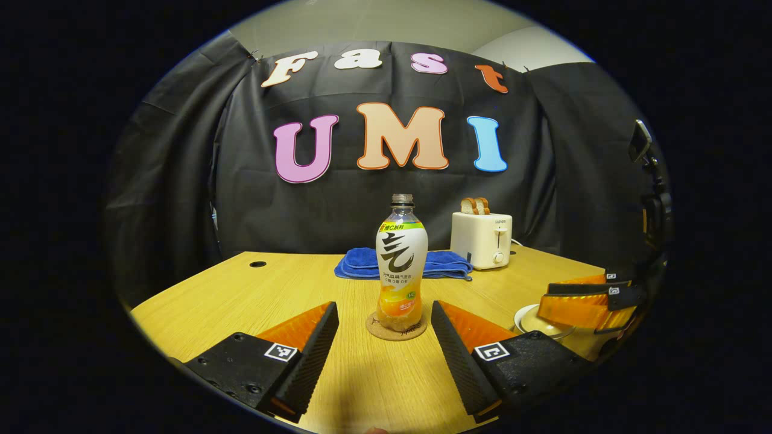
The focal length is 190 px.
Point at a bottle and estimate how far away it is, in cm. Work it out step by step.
Position in the image: (400, 239)
Edges: (377, 262), (424, 262)
Span in the image = 424 - 377 = 47 px
Physical span ≈ 5.4 cm
Depth = focal length · physical span / span in the image = 190 · 5.4 / 47 = 21.8 cm
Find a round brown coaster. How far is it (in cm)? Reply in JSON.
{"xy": [376, 329], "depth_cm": 22.8}
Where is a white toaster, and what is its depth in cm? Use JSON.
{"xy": [480, 232], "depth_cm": 44.7}
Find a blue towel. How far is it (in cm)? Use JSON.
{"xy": [446, 264], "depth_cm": 45.4}
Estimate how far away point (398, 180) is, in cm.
68.5
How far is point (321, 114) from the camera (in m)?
0.652
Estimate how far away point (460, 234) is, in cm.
54.8
